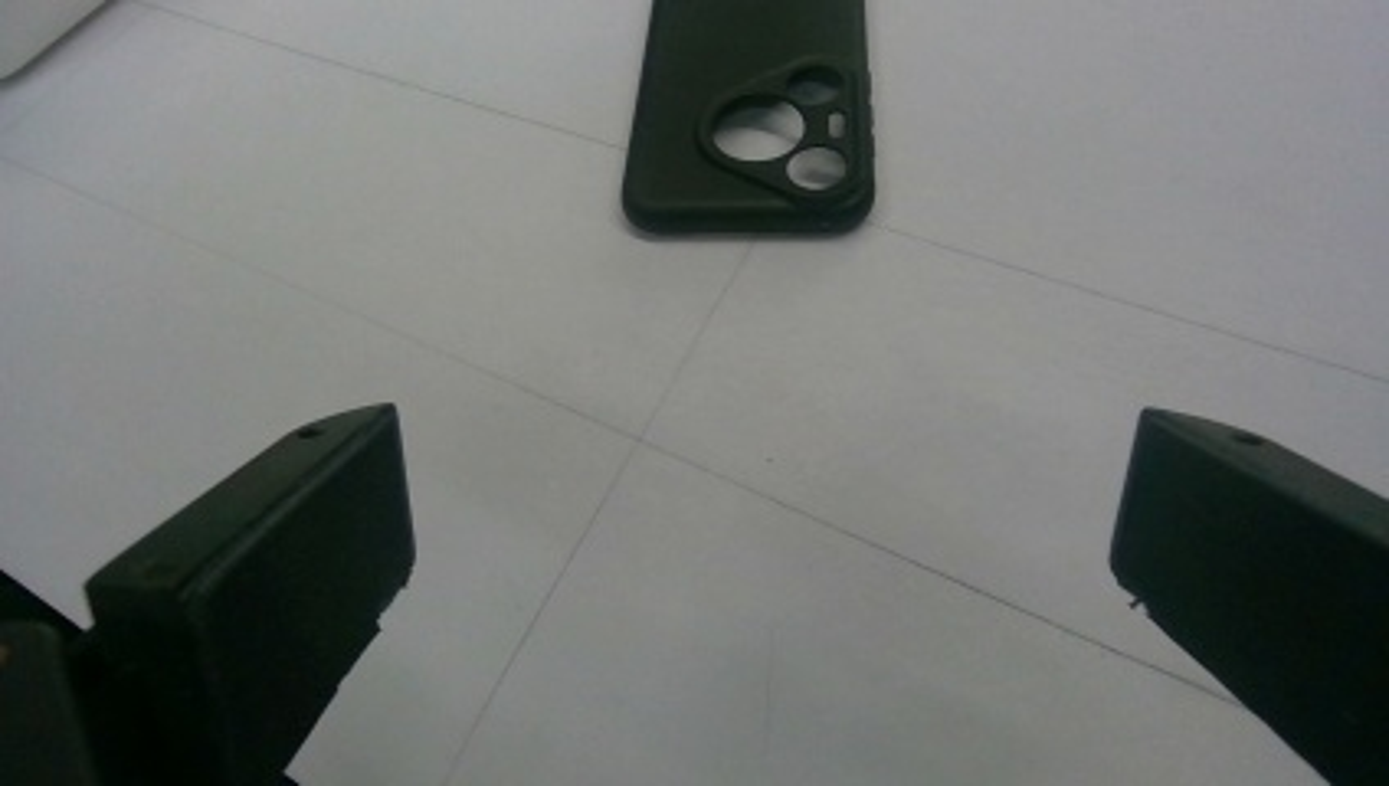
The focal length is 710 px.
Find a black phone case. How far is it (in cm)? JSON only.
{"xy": [735, 50], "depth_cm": 24.6}
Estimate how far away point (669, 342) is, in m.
0.207
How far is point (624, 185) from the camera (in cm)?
22.7
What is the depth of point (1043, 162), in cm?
22.0
